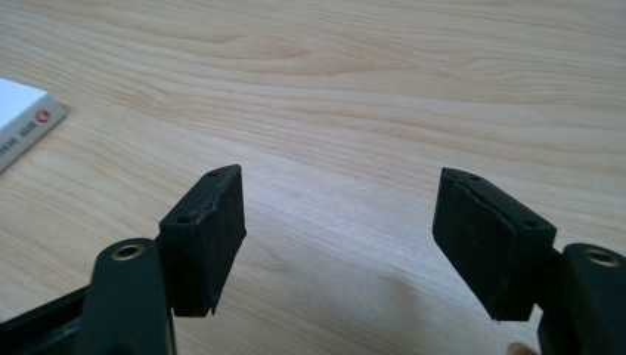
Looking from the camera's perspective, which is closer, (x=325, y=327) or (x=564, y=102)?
(x=325, y=327)

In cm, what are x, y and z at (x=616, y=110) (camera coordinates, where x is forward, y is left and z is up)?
(16.4, -15.6, 3.4)

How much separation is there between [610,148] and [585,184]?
2.8 cm

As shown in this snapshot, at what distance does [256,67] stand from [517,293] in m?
0.177

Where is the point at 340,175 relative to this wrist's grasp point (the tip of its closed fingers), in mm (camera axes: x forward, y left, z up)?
(37, -4, 7)

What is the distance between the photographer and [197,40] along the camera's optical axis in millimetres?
216

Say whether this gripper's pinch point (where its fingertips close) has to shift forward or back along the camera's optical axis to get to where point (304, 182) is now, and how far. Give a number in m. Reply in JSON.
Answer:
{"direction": "forward", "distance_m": 0.036}

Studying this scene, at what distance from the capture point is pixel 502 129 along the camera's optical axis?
0.527 feet

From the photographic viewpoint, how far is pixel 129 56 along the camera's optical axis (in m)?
0.209

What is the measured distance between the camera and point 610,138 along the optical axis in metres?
0.154

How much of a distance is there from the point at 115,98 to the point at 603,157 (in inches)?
10.09

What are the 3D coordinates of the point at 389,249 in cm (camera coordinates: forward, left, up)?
(12.8, -3.1, -2.9)

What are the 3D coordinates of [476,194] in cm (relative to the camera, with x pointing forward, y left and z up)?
(7.8, -4.0, -0.4)

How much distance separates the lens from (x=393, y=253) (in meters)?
0.127

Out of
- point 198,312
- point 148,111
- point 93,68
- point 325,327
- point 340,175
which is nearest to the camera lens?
point 198,312

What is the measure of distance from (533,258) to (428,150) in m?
0.096

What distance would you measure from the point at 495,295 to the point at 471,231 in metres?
0.015

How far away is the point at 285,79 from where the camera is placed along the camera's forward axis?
0.622 ft

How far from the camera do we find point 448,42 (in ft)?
0.665

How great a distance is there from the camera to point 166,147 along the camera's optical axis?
0.537 feet

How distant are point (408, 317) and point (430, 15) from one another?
0.199m

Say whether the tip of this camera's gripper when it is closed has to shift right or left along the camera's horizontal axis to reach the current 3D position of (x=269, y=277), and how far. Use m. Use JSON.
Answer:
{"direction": "left", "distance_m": 0.025}

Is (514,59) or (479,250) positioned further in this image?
(514,59)

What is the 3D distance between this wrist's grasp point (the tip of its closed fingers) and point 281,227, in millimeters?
35

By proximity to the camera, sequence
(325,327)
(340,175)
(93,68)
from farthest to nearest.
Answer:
(93,68), (340,175), (325,327)

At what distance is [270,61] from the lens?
20.0 cm

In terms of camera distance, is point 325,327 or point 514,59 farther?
point 514,59
